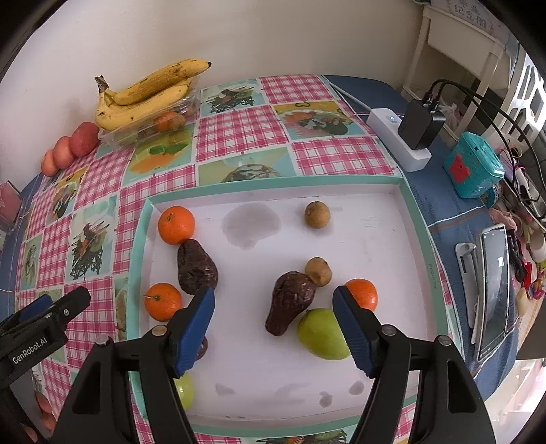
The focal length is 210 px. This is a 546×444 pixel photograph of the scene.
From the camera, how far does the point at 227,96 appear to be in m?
0.330

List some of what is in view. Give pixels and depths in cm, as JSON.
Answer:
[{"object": "dark avocado", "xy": [289, 302], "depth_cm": 15.1}, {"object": "green pear", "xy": [322, 334], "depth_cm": 13.7}, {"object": "small brown fruit", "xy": [318, 271], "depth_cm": 17.0}, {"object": "orange", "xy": [362, 294], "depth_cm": 14.9}, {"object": "white tray", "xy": [362, 239], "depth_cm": 20.2}]

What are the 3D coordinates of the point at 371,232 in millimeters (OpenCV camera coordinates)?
(105, -3, 205)

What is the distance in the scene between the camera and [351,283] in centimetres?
15.9

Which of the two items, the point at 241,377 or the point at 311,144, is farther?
the point at 311,144

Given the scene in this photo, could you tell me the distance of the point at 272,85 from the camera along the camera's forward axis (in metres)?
0.337

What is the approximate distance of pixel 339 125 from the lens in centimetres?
26.9

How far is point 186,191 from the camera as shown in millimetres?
203

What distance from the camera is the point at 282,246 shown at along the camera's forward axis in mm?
203

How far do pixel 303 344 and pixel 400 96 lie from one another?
542 millimetres

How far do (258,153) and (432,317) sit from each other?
0.276 metres

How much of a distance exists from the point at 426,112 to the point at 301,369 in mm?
312

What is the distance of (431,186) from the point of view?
23.1 cm

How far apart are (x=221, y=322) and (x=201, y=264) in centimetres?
5.6

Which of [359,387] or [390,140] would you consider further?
[390,140]

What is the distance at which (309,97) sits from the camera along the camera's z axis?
31.9cm

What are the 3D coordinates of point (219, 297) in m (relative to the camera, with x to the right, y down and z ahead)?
(-0.048, 0.058, 0.184)

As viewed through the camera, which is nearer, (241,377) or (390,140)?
(241,377)
